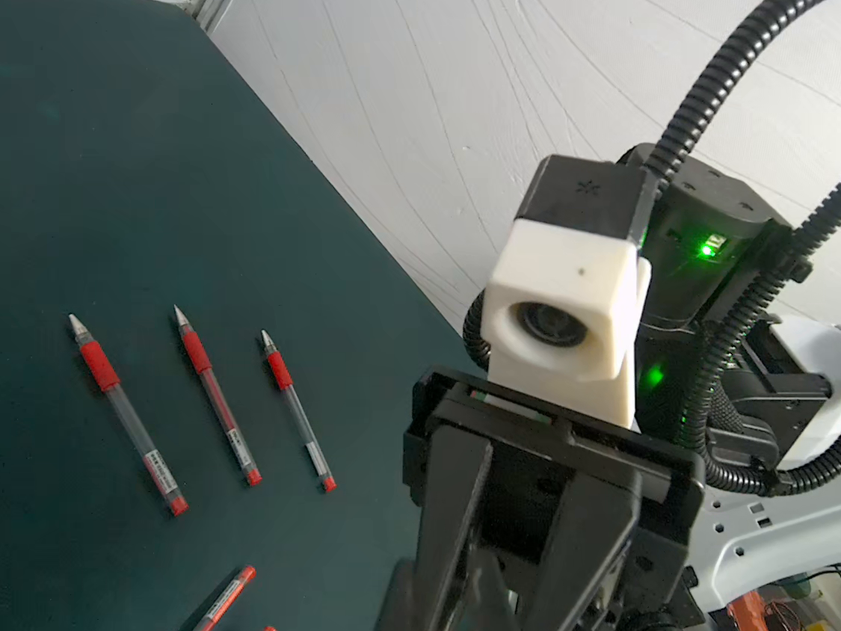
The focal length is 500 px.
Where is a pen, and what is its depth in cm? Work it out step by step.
Position in the image: (90, 348)
Opposite edges: (71, 314), (181, 513)
Apparent size = √((181 - 71)² + (513 - 314)²) = 227 px
Physical size ≈ 13.6 cm
Distance from the camera = focal length · physical size / apparent size = 500 · 13.6 / 227 = 30.0 cm
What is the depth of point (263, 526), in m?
0.331
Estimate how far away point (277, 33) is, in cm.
70.9
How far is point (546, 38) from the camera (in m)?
0.602
